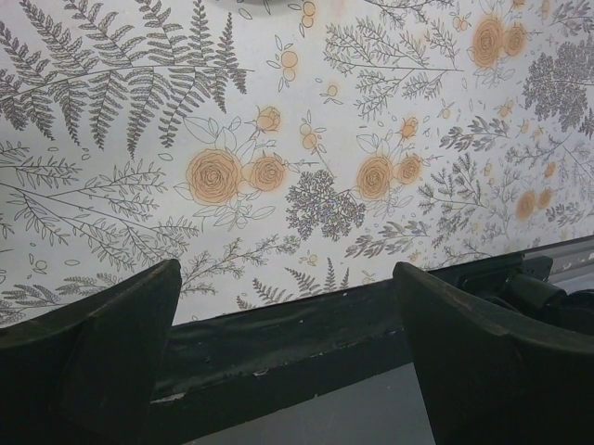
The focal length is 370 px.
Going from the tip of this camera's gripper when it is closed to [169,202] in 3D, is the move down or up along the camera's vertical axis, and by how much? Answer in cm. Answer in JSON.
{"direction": "up", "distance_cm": 3.4}

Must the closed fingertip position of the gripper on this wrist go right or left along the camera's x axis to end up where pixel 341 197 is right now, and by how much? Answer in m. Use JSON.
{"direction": "right", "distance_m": 0.046}

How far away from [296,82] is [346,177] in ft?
0.295

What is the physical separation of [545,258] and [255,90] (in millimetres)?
497

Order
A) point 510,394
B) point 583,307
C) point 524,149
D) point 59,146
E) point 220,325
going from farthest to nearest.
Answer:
1. point 524,149
2. point 583,307
3. point 220,325
4. point 59,146
5. point 510,394

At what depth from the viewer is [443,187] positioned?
1.226 feet

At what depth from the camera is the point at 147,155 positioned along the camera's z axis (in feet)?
0.759

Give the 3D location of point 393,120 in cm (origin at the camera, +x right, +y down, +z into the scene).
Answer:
(9.0, -9.1, 31.6)

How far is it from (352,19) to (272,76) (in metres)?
0.078

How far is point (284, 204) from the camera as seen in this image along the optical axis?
0.954 ft

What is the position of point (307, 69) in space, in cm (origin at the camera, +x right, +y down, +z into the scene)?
(1.3, -11.4, 26.4)

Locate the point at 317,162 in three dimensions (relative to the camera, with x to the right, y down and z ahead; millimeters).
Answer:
(23, -51, 293)

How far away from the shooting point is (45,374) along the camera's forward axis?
2.68 inches

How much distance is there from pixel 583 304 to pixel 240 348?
1.212ft

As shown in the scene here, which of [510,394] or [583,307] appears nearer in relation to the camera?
[510,394]

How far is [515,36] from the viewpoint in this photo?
0.356 meters

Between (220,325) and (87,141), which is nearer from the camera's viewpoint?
(87,141)

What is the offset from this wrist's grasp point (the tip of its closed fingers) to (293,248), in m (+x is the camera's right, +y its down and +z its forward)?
(0.005, 0.001, 0.159)

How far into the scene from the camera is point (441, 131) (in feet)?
1.139

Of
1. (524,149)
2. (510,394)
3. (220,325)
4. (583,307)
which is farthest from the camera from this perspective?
(524,149)

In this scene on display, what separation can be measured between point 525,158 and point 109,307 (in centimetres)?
47.7

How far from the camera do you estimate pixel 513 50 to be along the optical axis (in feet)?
1.182

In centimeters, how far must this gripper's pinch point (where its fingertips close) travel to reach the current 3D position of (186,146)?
13.4

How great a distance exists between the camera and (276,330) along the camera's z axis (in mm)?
328

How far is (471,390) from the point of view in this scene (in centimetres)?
8.8

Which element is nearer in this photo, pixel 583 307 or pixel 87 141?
pixel 87 141

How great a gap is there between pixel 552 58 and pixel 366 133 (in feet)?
0.858
